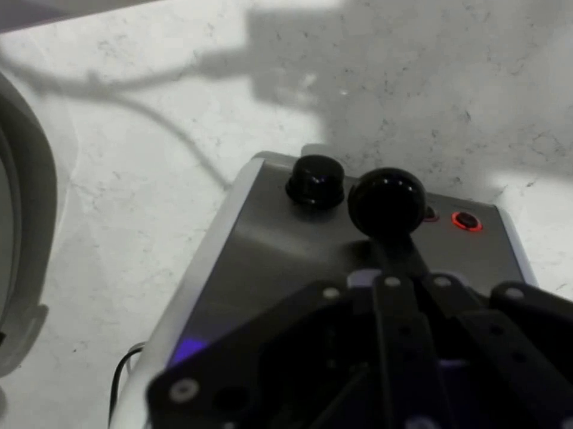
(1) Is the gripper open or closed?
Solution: The gripper looks closed, with its fingers close together.
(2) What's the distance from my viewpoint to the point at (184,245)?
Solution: Around 32.4 centimeters.
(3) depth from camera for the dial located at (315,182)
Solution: Around 20.6 centimeters.
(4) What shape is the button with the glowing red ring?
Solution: The button is round.
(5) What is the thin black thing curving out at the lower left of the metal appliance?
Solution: It looks like a cord.
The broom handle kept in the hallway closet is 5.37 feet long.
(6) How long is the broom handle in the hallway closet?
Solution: 5.37 feet
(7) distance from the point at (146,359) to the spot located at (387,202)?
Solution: Around 10.5 centimeters.
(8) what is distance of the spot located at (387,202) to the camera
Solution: Around 17.7 centimeters.
